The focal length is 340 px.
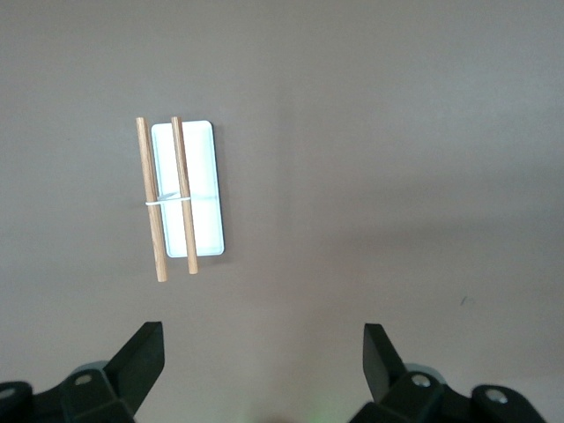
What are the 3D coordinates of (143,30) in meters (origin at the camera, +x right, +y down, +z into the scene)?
(-0.239, -0.313, 0.572)

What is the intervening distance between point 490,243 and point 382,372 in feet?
2.025

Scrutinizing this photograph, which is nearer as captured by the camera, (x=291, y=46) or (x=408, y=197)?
(x=291, y=46)

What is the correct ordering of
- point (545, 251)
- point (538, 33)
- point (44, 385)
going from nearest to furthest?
1. point (538, 33)
2. point (545, 251)
3. point (44, 385)

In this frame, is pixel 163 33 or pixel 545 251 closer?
pixel 163 33

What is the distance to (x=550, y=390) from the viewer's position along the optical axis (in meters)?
0.680

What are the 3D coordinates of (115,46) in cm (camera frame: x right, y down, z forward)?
(-28.8, -28.8, 57.8)

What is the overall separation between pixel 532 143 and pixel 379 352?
64.7cm

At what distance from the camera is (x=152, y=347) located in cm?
14.1

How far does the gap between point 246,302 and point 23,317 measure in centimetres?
44.1

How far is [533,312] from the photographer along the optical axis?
0.651 m

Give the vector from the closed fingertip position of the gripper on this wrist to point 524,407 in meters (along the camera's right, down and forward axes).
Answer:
(0.075, -0.010, -0.072)

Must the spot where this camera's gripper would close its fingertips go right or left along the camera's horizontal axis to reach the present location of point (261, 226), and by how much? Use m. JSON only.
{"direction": "left", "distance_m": 0.033}

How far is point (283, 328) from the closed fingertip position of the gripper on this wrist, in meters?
0.523

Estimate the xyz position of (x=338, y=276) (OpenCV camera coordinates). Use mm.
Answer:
(102, 115, 643)

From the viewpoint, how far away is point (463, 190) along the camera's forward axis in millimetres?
613

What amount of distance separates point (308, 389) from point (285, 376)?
56mm

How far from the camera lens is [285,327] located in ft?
2.173

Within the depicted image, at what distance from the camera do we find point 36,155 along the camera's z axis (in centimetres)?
61.1

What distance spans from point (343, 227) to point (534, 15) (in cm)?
47.2

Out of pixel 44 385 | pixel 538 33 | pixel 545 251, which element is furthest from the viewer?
pixel 44 385

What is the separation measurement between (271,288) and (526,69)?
1.930 ft

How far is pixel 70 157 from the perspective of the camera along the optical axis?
2.004 feet

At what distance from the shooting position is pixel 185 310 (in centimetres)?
65.9

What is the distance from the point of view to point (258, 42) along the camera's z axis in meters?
0.574

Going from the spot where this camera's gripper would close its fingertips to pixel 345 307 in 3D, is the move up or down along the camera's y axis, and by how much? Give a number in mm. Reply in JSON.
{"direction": "down", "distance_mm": 116}
